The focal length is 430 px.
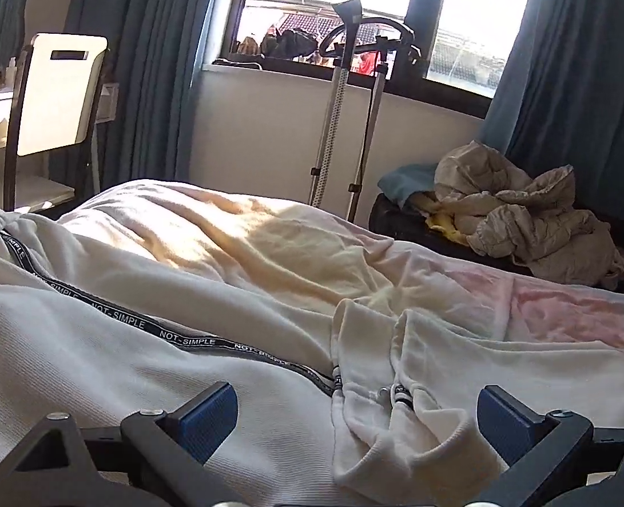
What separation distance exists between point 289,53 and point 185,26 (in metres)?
0.51

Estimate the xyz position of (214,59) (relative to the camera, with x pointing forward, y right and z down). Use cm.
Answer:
(169.1, -43.2, -83.8)

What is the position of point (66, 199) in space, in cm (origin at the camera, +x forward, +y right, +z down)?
(124.7, -81.4, -18.8)

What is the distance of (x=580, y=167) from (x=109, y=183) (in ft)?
6.67

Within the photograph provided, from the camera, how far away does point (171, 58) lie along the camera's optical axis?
5.008 ft

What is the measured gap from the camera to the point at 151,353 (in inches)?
8.97

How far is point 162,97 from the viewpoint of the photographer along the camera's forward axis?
5.204 feet

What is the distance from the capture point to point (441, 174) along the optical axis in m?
1.40

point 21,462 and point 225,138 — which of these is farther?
point 225,138

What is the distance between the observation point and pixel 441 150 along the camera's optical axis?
65.39 inches

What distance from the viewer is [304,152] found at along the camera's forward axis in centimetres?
169.7

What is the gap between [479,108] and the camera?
163.9 cm

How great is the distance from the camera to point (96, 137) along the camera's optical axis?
5.347 feet

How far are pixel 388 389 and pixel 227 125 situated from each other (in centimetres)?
160.5

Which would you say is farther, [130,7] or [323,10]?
[323,10]

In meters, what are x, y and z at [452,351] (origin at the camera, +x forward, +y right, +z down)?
(0.332, 0.114, 0.079)

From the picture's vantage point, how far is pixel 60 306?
0.686 ft

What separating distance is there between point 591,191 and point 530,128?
1.306 ft

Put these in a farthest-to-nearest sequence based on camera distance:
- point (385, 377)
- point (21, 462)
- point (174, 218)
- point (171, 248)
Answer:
point (174, 218), point (171, 248), point (385, 377), point (21, 462)

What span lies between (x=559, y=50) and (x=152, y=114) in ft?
5.45

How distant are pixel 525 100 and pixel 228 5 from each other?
1.30 meters

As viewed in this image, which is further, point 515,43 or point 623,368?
point 515,43

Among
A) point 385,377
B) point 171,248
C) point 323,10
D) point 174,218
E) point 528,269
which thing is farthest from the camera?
point 323,10
